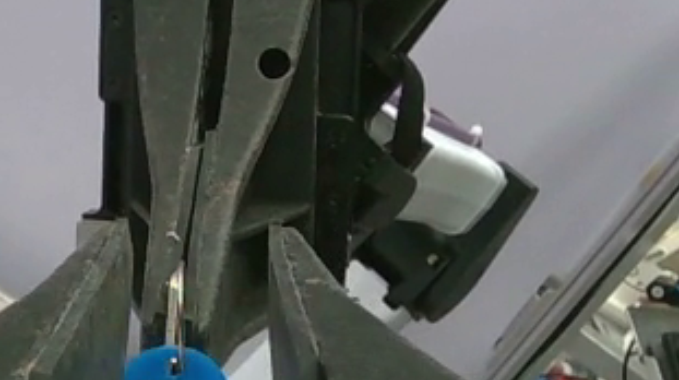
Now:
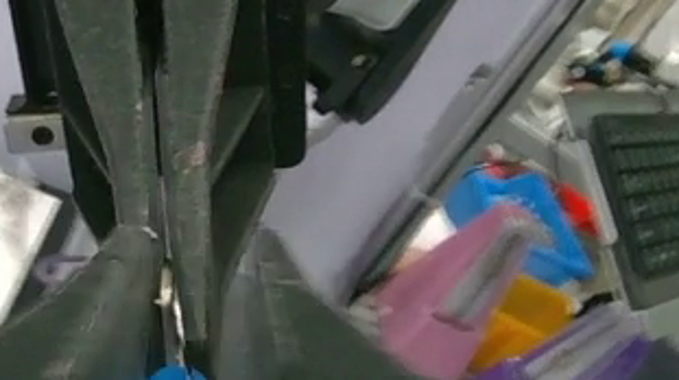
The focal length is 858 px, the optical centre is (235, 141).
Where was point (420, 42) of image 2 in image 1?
[491, 248]
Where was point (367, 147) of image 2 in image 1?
[433, 349]
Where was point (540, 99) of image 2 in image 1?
[612, 322]
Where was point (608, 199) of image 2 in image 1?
out of view
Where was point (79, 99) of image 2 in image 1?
moved
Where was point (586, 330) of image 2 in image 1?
out of view
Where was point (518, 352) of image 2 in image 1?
out of view
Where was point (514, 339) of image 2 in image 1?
out of view
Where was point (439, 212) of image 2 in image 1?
out of view
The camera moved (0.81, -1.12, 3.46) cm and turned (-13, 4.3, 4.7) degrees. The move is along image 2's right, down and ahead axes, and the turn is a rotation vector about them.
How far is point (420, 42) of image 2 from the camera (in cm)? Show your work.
Same point in image 1: (491, 248)
Lens distortion: small
Corrected for the turn = (491, 248) rotated by (13, -4.3, -4.7) degrees = (422, 34)
Shift in y = 34 - 42 = -8 px, too small to triangulate
Depth by eye: about 55.9 cm
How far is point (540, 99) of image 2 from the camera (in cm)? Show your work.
Same point in image 1: (612, 322)
Lens distortion: small
Corrected for the turn = (612, 322) rotated by (13, -4.3, -4.7) degrees = (537, 95)
Shift in y = 95 - 99 = -4 px, too small to triangulate
Depth by eye: about 85.8 cm
